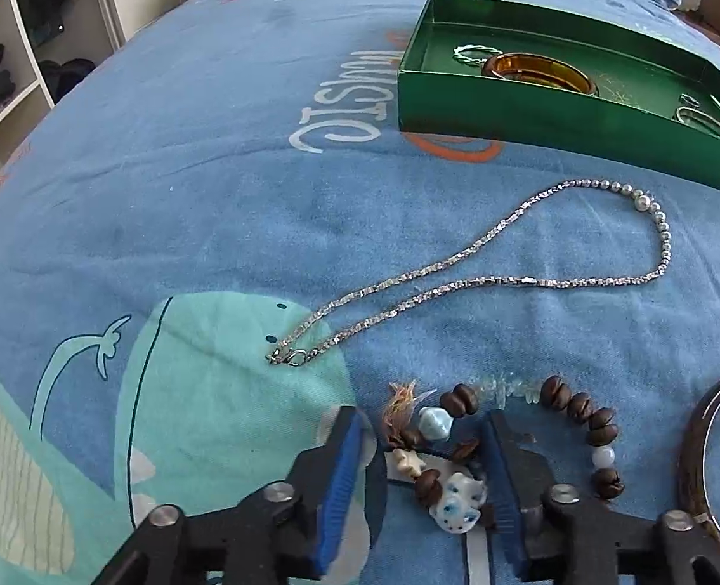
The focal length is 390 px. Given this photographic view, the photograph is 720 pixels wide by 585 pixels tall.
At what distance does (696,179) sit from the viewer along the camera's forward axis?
0.514 feet

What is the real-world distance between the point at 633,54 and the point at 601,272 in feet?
1.047

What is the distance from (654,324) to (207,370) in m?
0.168

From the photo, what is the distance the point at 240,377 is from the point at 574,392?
113mm

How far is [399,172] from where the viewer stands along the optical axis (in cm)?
17.3

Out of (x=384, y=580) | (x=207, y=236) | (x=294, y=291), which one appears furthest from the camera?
(x=207, y=236)

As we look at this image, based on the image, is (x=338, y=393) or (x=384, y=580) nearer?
(x=384, y=580)

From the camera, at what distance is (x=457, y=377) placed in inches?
4.75

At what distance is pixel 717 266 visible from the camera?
0.124 metres

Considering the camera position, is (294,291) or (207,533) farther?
(294,291)

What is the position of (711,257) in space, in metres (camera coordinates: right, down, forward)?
(0.161, -0.020, 0.127)

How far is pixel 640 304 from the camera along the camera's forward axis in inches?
4.80

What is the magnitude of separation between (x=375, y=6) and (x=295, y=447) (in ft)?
1.512

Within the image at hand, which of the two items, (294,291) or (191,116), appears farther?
(191,116)

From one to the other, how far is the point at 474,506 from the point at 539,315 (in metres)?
0.070

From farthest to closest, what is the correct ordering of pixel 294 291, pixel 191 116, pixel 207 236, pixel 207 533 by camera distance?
pixel 191 116 → pixel 207 236 → pixel 294 291 → pixel 207 533

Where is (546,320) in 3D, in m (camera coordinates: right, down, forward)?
(0.065, 0.009, 0.126)

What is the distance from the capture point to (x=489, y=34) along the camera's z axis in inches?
11.10

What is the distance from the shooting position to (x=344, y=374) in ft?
0.415

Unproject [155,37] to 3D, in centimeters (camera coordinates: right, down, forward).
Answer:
(-37.3, -43.8, 50.2)

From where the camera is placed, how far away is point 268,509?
2.86 inches

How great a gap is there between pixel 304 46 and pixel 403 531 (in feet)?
1.162

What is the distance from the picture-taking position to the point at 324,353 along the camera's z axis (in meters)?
0.131
